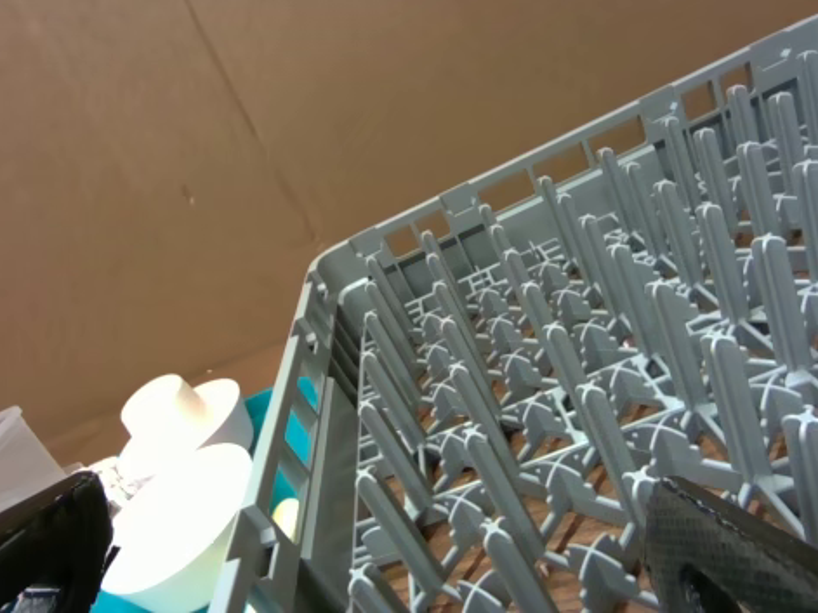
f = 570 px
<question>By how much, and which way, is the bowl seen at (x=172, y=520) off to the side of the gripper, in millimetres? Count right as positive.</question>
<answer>-137</answer>
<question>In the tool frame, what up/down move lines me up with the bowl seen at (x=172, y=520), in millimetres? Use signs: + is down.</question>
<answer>220</answer>
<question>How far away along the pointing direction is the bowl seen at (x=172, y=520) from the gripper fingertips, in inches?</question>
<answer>8.2</answer>
